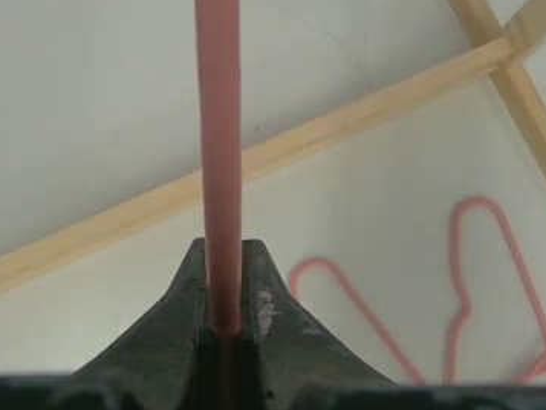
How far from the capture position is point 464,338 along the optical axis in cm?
44.2

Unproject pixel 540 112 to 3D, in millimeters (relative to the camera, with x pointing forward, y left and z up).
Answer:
(445, -177, 62)

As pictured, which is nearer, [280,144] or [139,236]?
[280,144]

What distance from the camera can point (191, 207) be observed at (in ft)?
1.452

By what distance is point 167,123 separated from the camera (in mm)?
457

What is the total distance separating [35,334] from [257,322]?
0.374 meters

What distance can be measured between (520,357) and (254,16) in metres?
0.294

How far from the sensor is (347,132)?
1.456 feet

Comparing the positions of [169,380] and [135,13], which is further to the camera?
[135,13]

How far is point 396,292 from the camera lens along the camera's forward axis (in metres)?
0.445

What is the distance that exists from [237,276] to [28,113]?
0.392 metres

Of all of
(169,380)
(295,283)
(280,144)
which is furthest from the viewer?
(295,283)

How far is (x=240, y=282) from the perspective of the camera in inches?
4.36

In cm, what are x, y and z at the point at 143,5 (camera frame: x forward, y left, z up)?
(47.1, 9.5, 14.5)

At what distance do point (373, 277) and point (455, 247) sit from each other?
0.058m

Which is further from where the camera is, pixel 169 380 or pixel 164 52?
pixel 164 52

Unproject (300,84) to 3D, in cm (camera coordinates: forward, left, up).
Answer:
(46.6, -1.9, 8.5)

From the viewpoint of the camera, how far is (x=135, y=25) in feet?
1.535

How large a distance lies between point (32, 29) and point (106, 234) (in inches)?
6.71

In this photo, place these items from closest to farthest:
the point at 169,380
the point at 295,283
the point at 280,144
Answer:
the point at 169,380 < the point at 280,144 < the point at 295,283

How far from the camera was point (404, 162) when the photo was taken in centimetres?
45.9

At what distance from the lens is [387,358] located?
438mm

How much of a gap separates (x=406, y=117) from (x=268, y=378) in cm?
40.9
